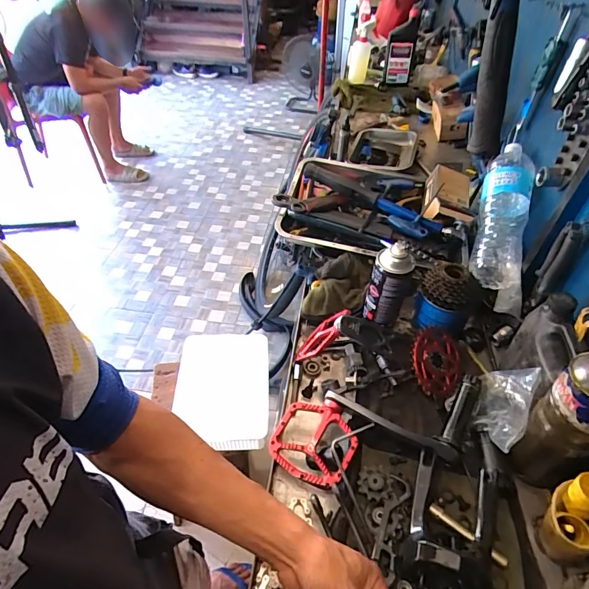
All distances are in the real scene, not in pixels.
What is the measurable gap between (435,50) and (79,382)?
7.002 ft

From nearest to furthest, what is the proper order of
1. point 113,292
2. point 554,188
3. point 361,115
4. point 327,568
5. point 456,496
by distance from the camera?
1. point 327,568
2. point 456,496
3. point 554,188
4. point 361,115
5. point 113,292

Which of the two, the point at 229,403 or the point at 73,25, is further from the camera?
the point at 73,25

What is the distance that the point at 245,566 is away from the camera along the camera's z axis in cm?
119.5

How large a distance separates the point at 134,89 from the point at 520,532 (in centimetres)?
276.2

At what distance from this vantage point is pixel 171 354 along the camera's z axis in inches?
69.39

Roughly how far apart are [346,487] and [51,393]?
40.6cm

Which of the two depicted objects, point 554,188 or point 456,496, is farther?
point 554,188

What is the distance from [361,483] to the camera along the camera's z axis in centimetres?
54.4

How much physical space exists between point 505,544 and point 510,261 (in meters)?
0.500

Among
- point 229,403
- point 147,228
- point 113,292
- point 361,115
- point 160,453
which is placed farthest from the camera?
point 147,228

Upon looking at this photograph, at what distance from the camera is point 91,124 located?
7.889 feet

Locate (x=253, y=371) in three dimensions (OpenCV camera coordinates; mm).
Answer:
(-121, 229, 1181)

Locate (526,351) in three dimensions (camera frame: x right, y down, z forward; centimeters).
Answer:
(34.3, 8.4, 58.7)

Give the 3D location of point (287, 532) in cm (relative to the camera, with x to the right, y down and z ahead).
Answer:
(-0.7, 23.7, 39.5)

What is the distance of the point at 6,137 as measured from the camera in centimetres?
221.5

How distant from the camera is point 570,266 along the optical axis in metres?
0.619

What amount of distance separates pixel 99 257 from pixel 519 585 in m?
2.285

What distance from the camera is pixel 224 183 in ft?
8.868

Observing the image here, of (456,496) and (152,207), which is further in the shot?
(152,207)

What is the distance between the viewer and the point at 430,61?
5.962 feet

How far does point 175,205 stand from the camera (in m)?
2.562

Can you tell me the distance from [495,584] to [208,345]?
92.7cm
